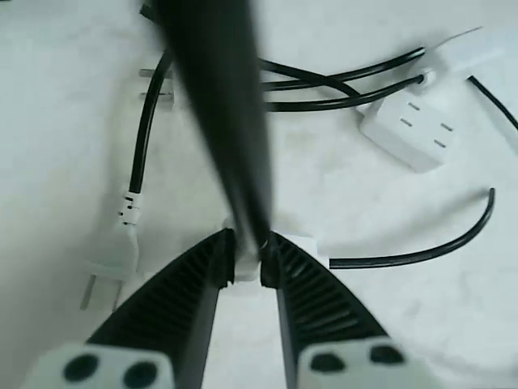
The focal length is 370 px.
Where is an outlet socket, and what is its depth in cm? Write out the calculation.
Location: (409, 129)
Opposite edges: (373, 103), (447, 155)
Span in pixels = sqrt((447 - 373)^2 + (155 - 103)^2) = 90 px
Actual span: about 4.9 cm
Depth = focal length * actual span / span in pixels = 370 * 4.9 / 90 = 20.1 cm
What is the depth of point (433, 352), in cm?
18.6
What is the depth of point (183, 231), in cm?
18.1
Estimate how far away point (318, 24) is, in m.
0.235
